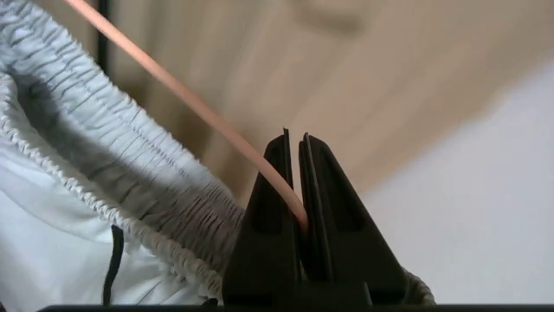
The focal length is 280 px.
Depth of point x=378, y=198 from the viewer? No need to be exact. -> Close to 101 centimeters.
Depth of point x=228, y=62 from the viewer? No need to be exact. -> 56 centimeters, roughly.
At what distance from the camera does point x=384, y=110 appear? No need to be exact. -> 70 centimeters from the camera.
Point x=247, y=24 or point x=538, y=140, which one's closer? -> Point x=247, y=24 is the nearer one.
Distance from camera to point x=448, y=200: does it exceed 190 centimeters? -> no
